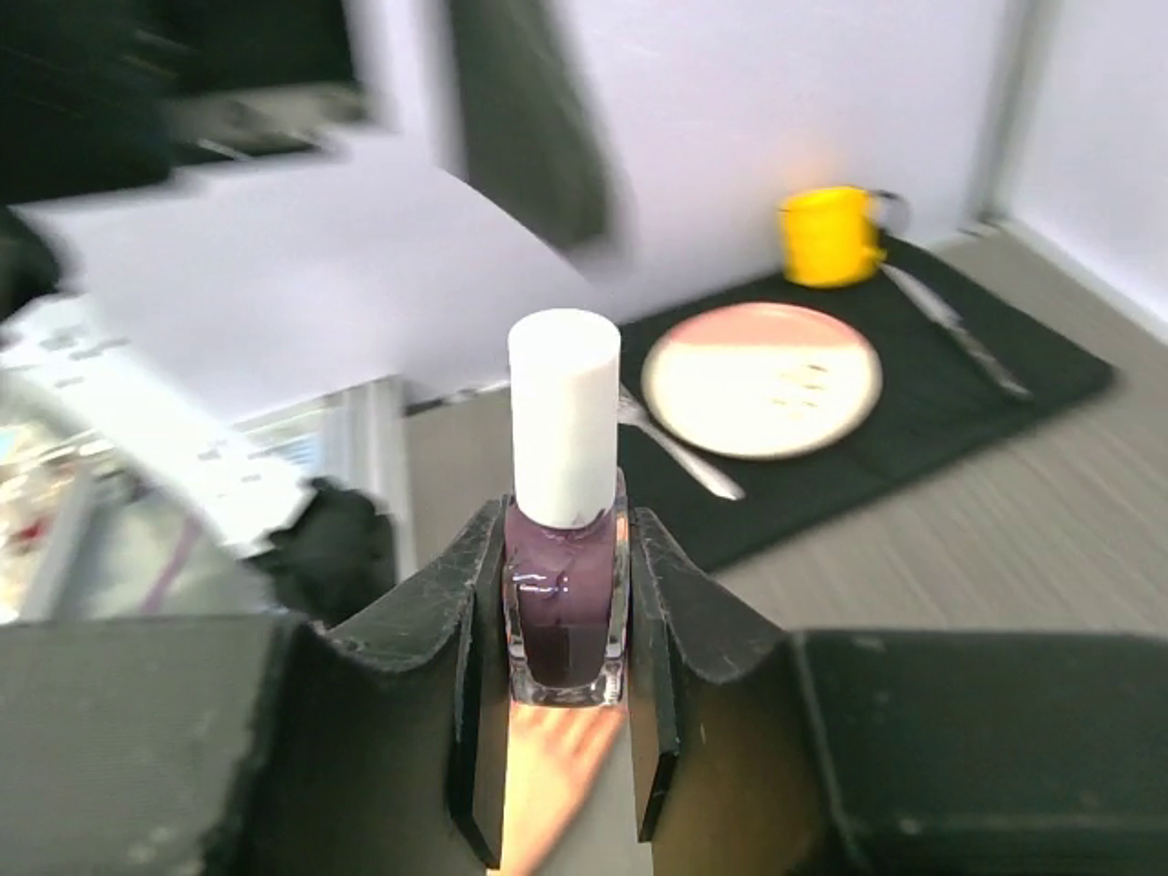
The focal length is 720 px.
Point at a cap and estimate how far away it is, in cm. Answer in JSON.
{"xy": [566, 351], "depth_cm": 9.9}
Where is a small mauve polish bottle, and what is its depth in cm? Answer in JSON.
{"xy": [566, 528], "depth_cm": 11.4}
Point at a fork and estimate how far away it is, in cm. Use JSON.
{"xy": [643, 420], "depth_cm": 68.2}
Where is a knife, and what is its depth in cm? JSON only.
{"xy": [918, 292], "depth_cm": 72.1}
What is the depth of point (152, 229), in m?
0.653
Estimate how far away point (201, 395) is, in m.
0.782
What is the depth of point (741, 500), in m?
0.594
